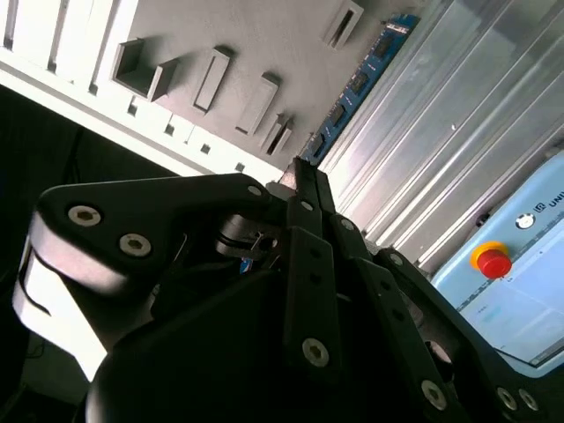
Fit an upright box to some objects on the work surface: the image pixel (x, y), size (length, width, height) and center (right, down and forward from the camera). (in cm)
gray U-shaped bracket: [128, 71]; [4.4, 3.7, 4.6]; [-11.4, -12.3, 29.9] cm
gray plastic slot holder: [277, 137]; [3.3, 1.9, 3.2]; [-0.4, -7.3, 33.0] cm

